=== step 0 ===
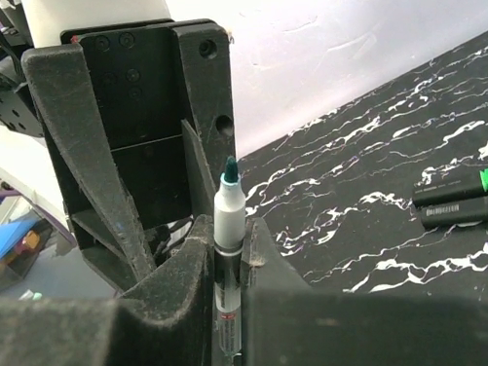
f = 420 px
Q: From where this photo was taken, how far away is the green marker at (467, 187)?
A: 17 inches
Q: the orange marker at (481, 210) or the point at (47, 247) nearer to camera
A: The orange marker at (481, 210)
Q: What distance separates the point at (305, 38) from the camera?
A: 27 inches
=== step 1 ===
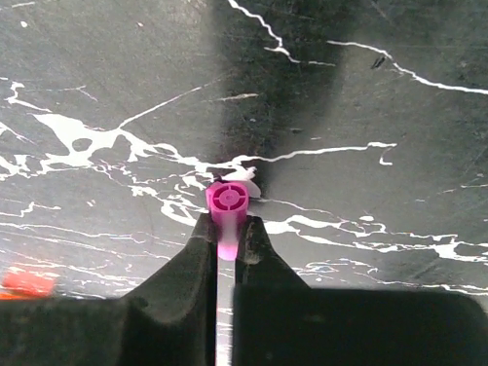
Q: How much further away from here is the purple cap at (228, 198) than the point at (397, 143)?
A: 1 inch
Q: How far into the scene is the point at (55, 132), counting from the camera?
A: 5 inches
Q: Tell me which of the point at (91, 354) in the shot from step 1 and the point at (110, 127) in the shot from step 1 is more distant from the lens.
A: The point at (110, 127) in the shot from step 1
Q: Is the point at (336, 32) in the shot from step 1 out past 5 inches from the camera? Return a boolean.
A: False
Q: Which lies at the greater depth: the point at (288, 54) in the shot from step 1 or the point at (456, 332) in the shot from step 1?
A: The point at (288, 54) in the shot from step 1
